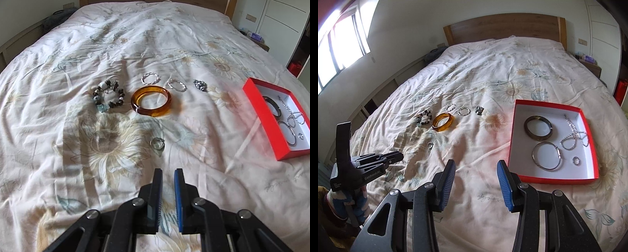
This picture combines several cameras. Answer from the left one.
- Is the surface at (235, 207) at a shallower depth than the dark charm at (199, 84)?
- Yep.
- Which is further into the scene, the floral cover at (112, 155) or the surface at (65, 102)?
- The surface at (65, 102) lies farther out.
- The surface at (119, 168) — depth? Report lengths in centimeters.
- It's roughly 19.2 cm from the lens.
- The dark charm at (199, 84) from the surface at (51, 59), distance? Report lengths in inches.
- It comes to 19.5 in.
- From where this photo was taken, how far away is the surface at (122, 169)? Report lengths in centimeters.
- 19.0 cm from the camera.
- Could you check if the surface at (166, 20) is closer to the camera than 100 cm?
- Yep.
